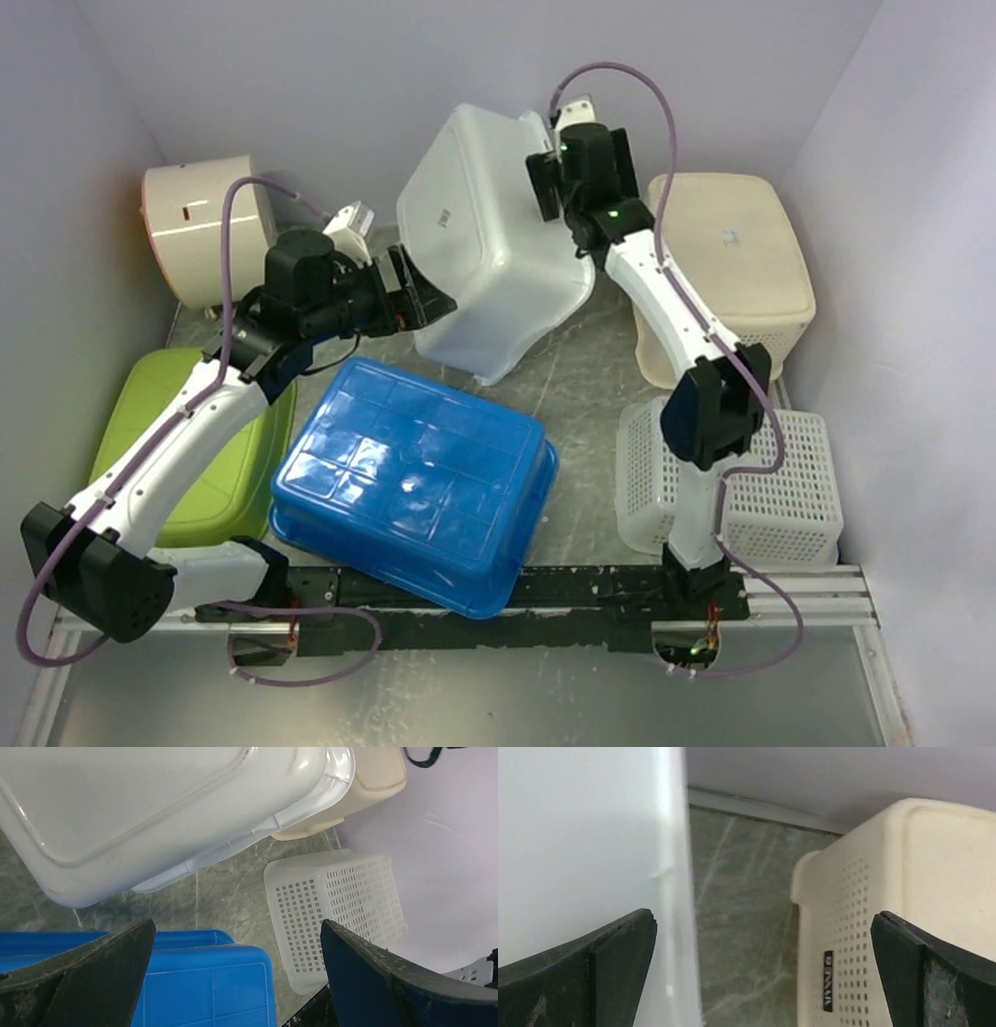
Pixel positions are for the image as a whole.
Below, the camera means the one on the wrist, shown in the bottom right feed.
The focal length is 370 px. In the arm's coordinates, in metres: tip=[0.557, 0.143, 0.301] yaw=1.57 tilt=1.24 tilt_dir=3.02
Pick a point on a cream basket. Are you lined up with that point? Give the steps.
Cream basket: pixel (847, 945)
Where the gripper would land, going straight down: (691, 970)
Error right in the image ≈ 0.121 m
Error up in the image ≈ 0.014 m
Image right, in the arm's axes = (cos(yaw), sin(yaw)) = (cos(1.57), sin(1.57)) = (0.001, 1.000)
Image up, in the arm's axes = (-sin(yaw), cos(yaw)) = (-1.000, 0.001)
Move = error right × image right + error up × image up = 0.121 × (0.001, 1.000) + 0.014 × (-1.000, 0.001) = (-0.014, 0.121) m
New position = tip + move = (0.557, 0.143) + (-0.014, 0.121) = (0.543, 0.264) m
Length of the move = √((-0.014)² + 0.121²) = 0.122 m
Lined up (within 0.02 m)? 0.122 ≥ 0.02, so no
